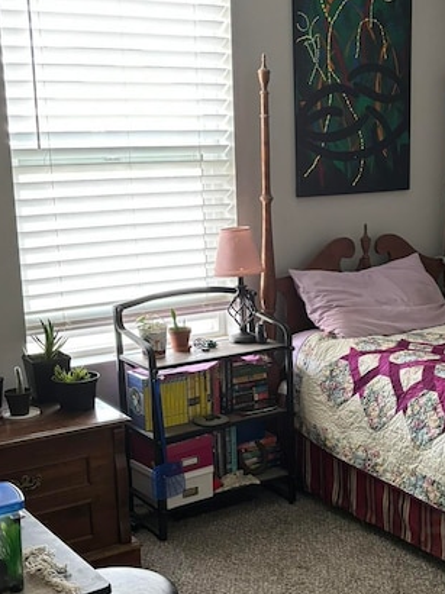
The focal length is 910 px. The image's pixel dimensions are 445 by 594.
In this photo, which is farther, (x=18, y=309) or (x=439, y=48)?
(x=439, y=48)

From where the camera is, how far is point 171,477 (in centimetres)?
352

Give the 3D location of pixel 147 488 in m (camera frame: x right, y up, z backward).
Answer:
(-0.30, -0.76, -3.57)

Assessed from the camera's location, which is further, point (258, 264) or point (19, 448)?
point (258, 264)

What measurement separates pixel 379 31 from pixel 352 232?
936mm

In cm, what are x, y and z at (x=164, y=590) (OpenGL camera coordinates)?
(-13, -65, -199)

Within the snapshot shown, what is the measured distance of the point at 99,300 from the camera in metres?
3.74

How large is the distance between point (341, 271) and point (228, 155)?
2.57ft

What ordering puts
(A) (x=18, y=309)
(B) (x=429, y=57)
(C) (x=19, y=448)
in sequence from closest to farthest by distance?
(C) (x=19, y=448), (A) (x=18, y=309), (B) (x=429, y=57)

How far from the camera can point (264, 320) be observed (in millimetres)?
3810

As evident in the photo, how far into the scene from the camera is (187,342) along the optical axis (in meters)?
3.65

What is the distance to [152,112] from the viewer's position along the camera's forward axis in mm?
3777

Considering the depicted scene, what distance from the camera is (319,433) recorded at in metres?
3.67

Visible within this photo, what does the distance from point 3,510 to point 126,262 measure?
2.32m

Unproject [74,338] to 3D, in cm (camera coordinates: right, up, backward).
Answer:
(-59, -17, -372)

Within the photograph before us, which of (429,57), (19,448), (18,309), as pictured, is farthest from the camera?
(429,57)

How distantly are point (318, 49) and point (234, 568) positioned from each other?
230 centimetres

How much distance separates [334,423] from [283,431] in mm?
355

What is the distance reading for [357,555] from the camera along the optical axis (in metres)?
3.28

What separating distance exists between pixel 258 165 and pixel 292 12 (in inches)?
26.6

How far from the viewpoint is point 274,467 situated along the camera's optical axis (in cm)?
389

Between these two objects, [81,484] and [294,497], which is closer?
[81,484]

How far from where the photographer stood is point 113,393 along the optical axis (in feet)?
12.6
